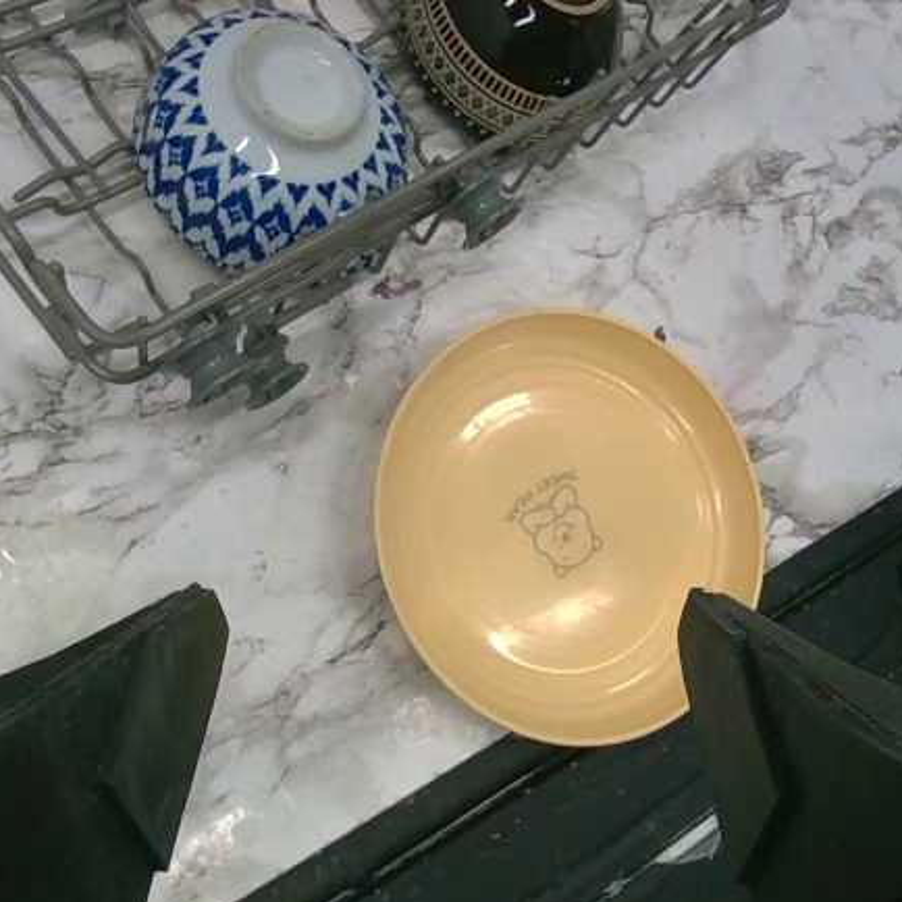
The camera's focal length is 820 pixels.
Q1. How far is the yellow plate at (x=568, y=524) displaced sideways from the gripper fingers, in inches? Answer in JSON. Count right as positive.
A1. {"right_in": 1.8}

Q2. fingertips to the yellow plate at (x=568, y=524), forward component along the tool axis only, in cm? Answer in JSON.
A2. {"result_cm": 16.7}

